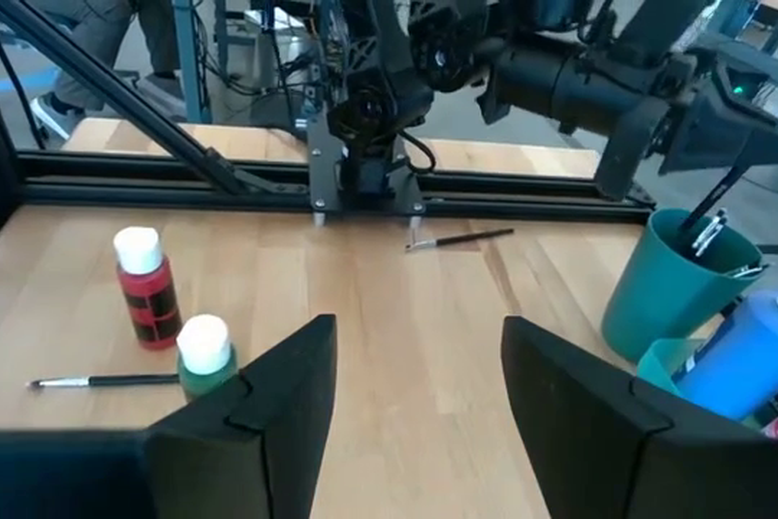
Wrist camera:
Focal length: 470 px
What depth would a depth sensor at the camera report for the teal cup? Estimated at 36.7 centimetres.
Please estimate the real-world length of the teal cup, taking its longest visible dimension. Maybe 13.4 centimetres.
How wide is the teal cup from the gripper's point of view? Just about 7.8 centimetres.
